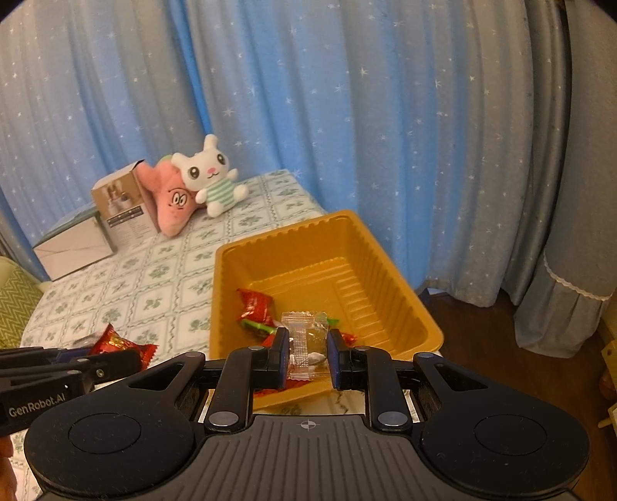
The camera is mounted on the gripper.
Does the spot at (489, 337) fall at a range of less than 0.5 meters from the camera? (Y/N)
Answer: N
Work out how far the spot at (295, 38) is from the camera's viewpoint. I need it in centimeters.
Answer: about 63.2 centimeters
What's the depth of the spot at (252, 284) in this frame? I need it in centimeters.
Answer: about 44.2 centimeters
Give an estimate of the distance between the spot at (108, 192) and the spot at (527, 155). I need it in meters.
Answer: about 1.258 meters
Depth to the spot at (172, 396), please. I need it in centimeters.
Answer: about 6.3 centimeters
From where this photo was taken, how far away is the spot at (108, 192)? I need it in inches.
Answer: about 22.6 inches
